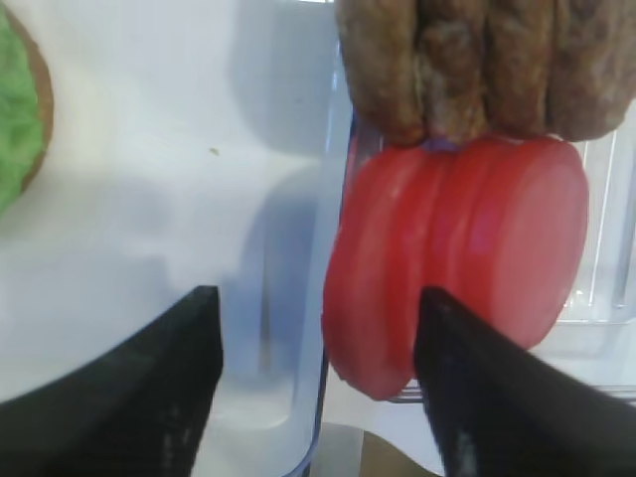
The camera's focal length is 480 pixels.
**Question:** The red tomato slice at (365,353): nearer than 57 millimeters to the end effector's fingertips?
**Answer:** yes

